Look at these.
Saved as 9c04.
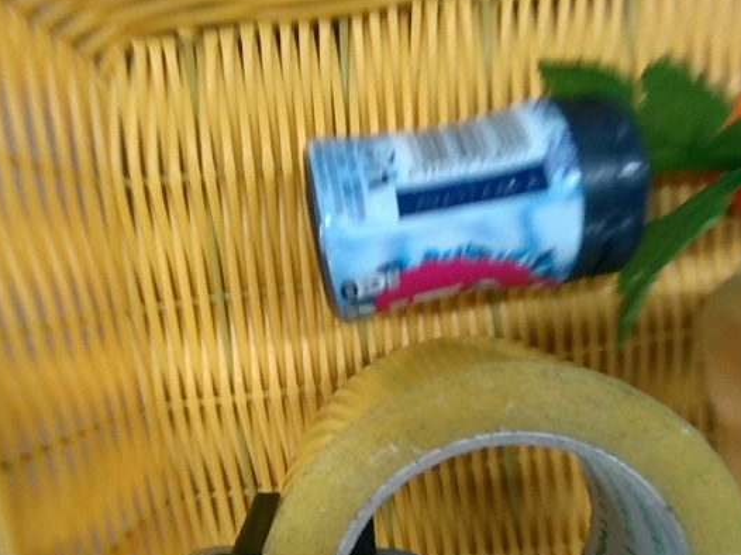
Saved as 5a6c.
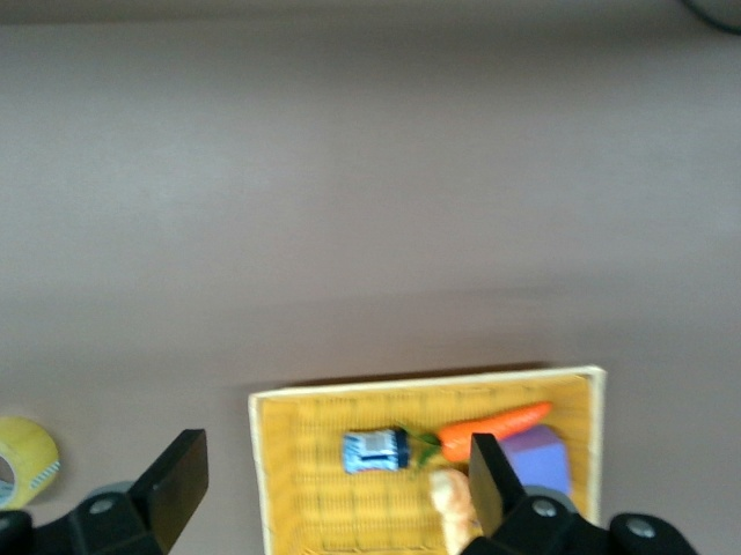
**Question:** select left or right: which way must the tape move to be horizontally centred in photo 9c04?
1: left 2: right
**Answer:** 1

